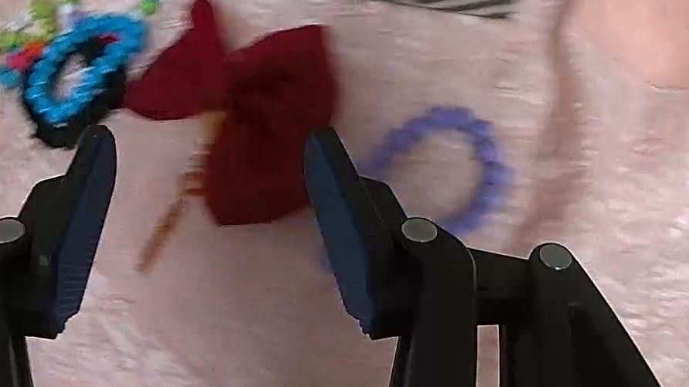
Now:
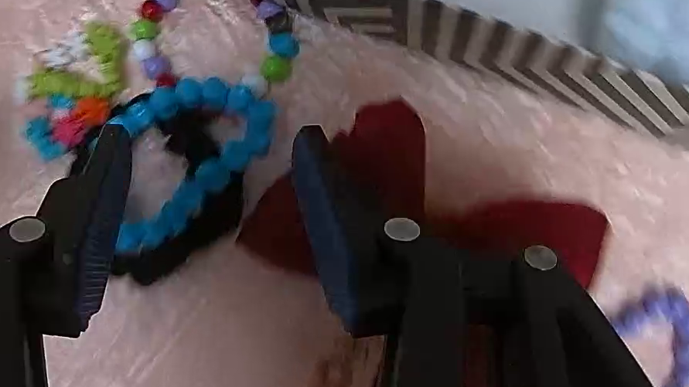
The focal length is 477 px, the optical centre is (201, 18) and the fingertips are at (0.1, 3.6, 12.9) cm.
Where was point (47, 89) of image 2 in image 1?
[7, 44]
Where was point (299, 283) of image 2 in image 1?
[168, 127]
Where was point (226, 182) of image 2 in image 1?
[116, 67]
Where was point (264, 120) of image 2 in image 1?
[137, 33]
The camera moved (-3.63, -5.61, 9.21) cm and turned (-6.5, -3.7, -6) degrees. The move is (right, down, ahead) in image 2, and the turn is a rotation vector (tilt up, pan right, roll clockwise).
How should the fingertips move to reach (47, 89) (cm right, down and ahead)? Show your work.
In image 1: (7, 44)
Lens distortion: small
Without the rotation = (7, 44) rotated by (6.5, 3.7, 6) degrees = (43, -28)
Shift in y = -28 - 89 = -117 px
Pixels from centre = -28 - 18 = -46 px
Depth = (focal length · move down - pixels from centre · move ahead) / shift = (477 · (-5.61) - (-46) · 9.21) / (-117) = (-2675.97 - (-423.66)) / (-117) = -2252.31 / (-117) = 19.3 cm
Right of the camera ≈ -6.5 cm
Down from the camera ≈ 3.0 cm
From the fingertips = (right, down, depth) - fingertips = (-6.5, 3.0, 19.3) - (0.1, 3.6, 12.9) = (-6.6, -0.6, 6.4) cm
Between the fingers? no
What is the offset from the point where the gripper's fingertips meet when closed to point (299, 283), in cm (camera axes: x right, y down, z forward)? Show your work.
In image 1: (168, 127)
Lens distortion: too large to triangulate
Depth ≈ 12.6 cm
Right of the camera ≈ 3.0 cm
Down from the camera ≈ 8.0 cm
From the fingertips = (right, down, depth) - fingertips = (3.0, 8.0, 12.6) - (0.1, 3.6, 12.9) = (2.9, 4.4, -0.3) cm
Between the fingers? no
